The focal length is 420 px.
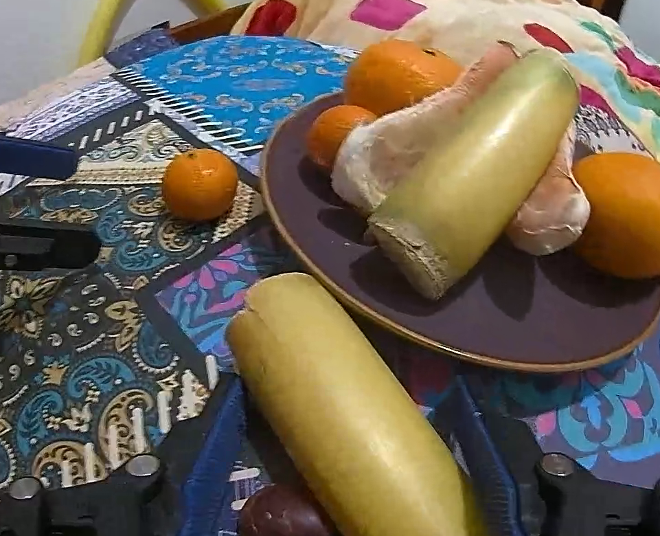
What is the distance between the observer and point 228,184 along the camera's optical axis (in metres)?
0.171

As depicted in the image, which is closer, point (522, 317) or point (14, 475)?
point (14, 475)

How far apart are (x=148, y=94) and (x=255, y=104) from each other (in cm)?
8.5

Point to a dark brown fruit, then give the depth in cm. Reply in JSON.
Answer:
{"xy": [285, 524], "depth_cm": 9.2}

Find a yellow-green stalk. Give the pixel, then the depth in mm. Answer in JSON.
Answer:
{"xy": [477, 168], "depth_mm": 127}

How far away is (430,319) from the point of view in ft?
0.436

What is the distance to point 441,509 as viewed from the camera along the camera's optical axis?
0.080m

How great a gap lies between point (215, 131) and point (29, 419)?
0.180 meters

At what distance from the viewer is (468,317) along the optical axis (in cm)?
14.0

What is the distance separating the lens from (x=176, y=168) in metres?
0.168

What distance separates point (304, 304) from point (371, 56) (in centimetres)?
13.5

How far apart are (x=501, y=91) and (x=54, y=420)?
0.640 feet

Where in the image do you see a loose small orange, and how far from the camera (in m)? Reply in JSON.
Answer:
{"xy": [200, 183], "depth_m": 0.166}

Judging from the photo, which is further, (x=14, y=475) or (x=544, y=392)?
(x=544, y=392)

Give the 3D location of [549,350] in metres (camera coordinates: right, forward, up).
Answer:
(0.070, 0.122, -0.026)

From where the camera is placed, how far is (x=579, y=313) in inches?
5.65

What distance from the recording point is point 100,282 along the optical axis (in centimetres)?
15.3

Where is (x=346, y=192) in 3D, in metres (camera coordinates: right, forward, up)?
(0.006, 0.153, 0.028)

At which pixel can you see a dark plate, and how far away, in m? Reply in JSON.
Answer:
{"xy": [502, 319], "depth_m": 0.141}

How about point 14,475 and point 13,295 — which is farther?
point 13,295

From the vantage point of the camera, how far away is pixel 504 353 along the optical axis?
0.118m
